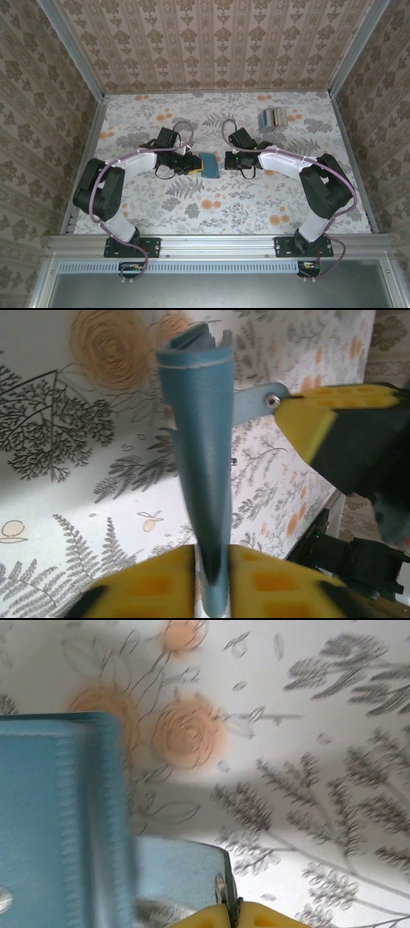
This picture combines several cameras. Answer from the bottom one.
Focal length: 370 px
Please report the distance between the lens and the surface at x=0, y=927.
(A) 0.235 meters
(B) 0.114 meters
(B)
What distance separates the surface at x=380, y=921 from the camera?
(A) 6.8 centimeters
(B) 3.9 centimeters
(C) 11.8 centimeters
(C)
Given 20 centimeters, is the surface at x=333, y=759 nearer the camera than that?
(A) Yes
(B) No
(A)
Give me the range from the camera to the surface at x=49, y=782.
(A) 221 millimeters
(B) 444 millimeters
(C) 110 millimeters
(C)
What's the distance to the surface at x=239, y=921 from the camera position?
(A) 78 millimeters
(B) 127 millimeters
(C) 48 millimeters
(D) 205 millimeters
(A)
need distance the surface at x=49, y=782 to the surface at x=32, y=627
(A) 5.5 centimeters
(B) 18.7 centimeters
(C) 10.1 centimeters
(C)
